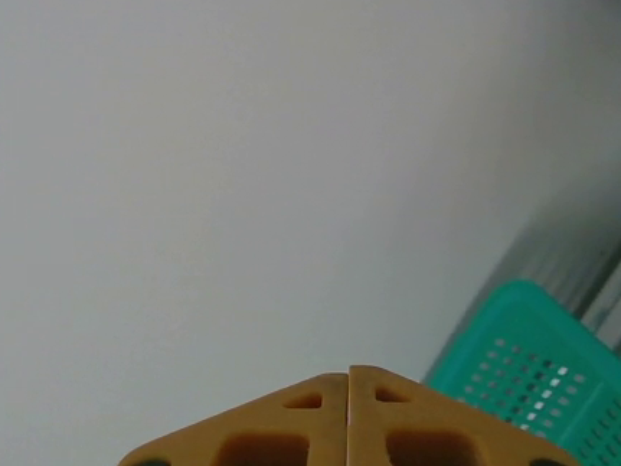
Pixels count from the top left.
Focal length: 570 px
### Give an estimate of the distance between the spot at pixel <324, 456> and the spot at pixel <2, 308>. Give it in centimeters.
37.6 cm.

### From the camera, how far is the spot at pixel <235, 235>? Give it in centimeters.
39.7 cm.

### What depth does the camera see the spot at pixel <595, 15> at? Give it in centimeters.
38.1 cm.

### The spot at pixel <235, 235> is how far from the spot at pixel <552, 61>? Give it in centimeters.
25.8 cm.

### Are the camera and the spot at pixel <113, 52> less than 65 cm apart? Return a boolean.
True

